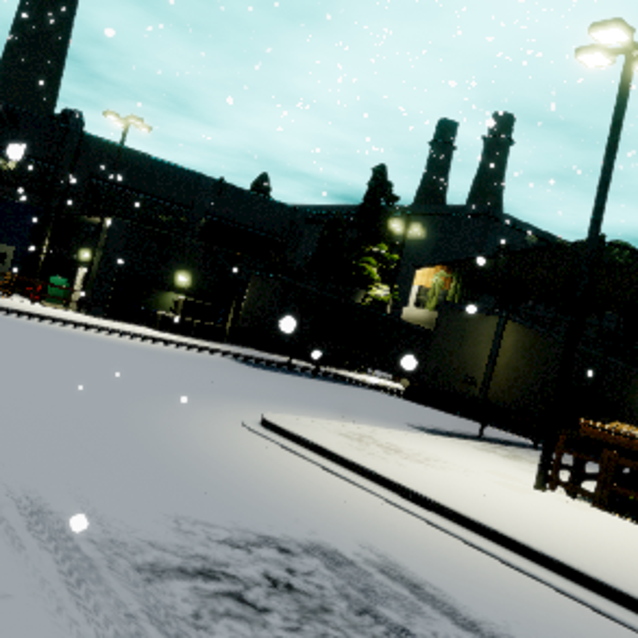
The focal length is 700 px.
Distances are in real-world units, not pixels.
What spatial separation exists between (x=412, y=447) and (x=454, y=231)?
1998 inches

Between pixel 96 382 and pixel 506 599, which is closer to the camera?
pixel 506 599

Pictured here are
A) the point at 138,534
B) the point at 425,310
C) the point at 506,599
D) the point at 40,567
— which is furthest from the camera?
the point at 425,310

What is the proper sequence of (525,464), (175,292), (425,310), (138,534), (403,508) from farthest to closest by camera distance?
(425,310) → (175,292) → (525,464) → (403,508) → (138,534)

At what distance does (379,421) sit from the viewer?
22718mm

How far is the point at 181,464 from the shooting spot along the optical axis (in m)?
10.6

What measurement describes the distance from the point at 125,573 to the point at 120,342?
21.7 metres

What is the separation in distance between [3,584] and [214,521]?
317 cm

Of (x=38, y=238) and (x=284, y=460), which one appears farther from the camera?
(x=38, y=238)

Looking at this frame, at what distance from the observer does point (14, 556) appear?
5999mm

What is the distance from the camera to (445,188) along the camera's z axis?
7766 cm

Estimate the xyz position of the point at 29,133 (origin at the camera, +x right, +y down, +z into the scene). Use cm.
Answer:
(-1650, -1055, 3794)

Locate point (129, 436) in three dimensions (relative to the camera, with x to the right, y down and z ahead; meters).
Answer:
(-3.16, 1.91, 11.54)

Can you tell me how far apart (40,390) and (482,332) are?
13544mm

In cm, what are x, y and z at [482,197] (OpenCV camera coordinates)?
(1639, -1259, 7101)

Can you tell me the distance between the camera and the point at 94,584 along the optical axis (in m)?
5.87

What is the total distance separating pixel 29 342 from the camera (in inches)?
793

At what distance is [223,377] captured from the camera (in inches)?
940

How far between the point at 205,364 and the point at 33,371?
11537mm

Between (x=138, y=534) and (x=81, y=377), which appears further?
(x=81, y=377)

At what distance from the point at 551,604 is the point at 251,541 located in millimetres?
3629

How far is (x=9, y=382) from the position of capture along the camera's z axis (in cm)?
1352

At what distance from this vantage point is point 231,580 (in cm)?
676
